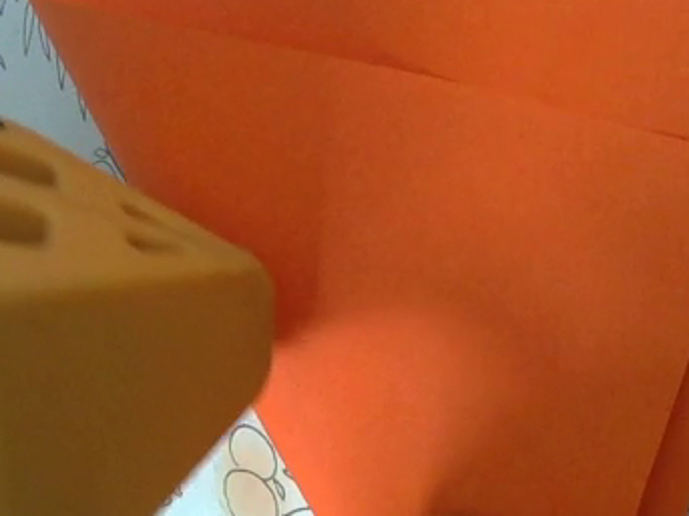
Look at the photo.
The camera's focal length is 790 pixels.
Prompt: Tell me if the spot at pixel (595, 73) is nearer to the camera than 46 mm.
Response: No

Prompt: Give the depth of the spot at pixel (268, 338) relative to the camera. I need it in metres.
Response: Around 0.086 m

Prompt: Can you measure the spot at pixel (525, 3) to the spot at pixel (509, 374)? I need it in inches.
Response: Around 1.5 in

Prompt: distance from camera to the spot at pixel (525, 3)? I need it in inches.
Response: Around 3.0 in

